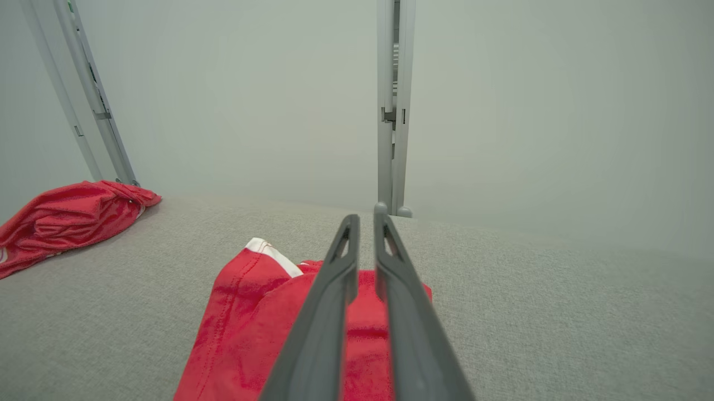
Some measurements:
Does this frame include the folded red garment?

Yep

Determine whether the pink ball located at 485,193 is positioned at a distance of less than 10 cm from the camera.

I can't tell, because I don't see any pink ball.

